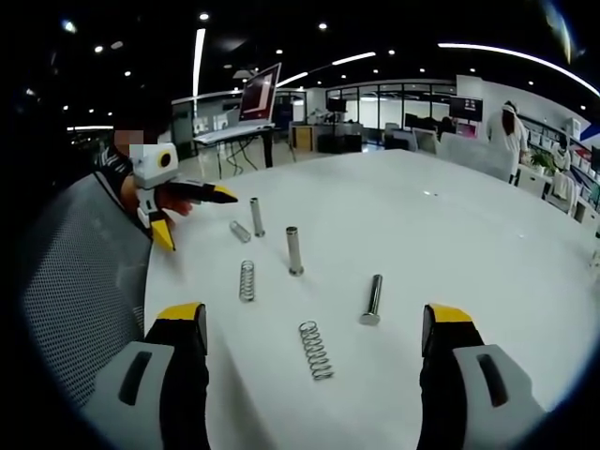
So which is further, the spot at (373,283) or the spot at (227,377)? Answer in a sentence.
The more distant is the spot at (373,283).
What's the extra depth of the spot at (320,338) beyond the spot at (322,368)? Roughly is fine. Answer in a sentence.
It's 26 millimetres farther away.
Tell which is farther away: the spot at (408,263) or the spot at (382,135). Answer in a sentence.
My answer is the spot at (382,135).
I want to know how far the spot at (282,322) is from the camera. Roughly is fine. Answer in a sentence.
Its depth is about 166 millimetres.
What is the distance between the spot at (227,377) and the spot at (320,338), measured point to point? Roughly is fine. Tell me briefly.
Roughly 87 millimetres in a straight line.
